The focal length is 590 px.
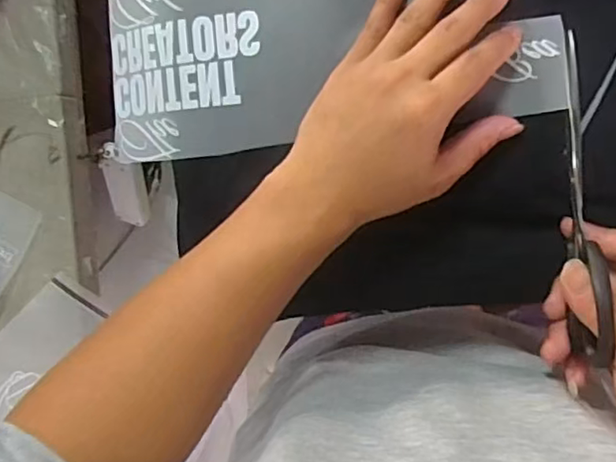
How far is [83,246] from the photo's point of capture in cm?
59.4

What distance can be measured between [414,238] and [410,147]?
86mm

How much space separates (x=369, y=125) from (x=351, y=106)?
0.017 metres

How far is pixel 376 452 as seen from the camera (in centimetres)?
30.5

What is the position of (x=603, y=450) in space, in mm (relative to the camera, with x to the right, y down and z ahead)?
(145, 106, 295)

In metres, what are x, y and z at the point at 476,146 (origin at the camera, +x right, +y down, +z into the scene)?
(0.099, -0.051, 0.341)

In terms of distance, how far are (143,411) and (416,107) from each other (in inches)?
8.07

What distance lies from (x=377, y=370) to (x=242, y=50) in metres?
0.230

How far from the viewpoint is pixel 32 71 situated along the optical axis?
0.556m

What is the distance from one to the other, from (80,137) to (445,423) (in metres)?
0.450

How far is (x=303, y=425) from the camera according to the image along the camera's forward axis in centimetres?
31.8

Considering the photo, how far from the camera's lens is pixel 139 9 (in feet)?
1.306

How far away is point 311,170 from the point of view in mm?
333

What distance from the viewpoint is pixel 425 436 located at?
1.014ft

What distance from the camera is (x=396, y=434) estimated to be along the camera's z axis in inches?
12.49

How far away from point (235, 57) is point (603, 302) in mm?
260

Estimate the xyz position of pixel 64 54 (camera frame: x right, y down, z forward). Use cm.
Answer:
(-23.6, -17.3, 56.6)

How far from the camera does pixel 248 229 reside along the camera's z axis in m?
0.326
